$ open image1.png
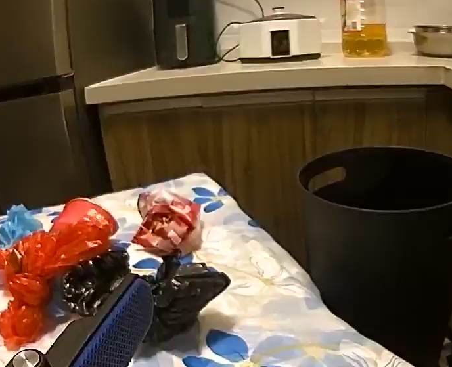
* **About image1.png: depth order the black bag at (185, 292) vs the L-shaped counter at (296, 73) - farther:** The L-shaped counter
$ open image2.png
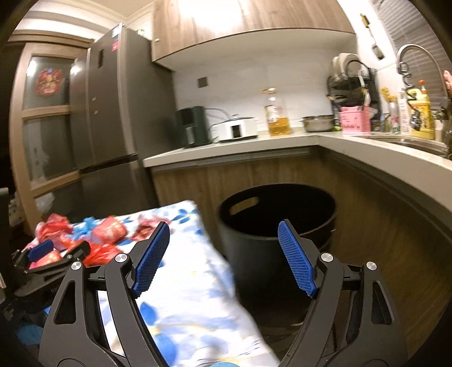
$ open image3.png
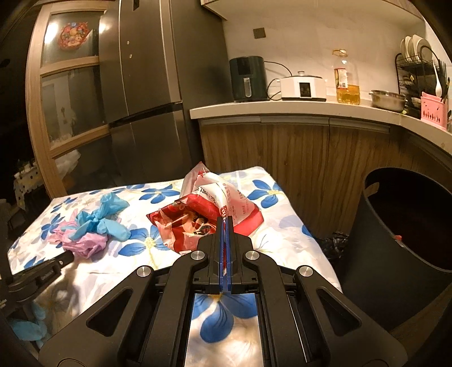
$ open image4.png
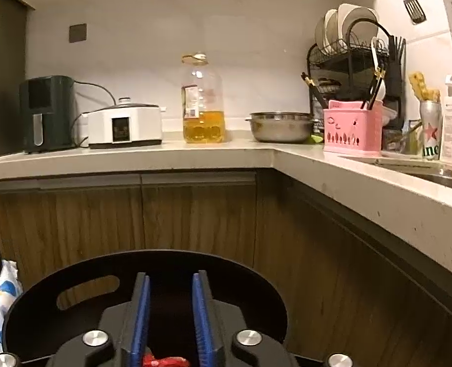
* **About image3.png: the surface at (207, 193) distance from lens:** 136 millimeters
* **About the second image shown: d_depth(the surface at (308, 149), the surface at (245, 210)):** 358 millimeters
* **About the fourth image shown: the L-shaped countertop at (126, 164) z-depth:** 716 millimeters
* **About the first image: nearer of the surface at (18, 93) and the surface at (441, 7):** The surface at (18, 93)
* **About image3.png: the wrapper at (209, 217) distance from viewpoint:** 132 millimeters
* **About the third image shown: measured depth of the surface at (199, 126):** 843 millimeters
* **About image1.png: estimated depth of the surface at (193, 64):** 1297 millimeters
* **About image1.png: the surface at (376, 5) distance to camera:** 1166 millimeters
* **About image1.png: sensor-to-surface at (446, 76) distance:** 836 millimeters
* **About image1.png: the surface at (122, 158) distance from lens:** 1162 millimeters
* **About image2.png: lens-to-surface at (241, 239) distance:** 224 millimeters
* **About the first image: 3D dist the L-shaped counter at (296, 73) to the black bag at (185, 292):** 759 millimeters
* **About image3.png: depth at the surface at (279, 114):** 648 millimeters
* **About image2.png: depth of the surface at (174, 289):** 222 millimeters
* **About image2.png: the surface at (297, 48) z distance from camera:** 1023 millimeters
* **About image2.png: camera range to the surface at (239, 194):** 392 millimeters
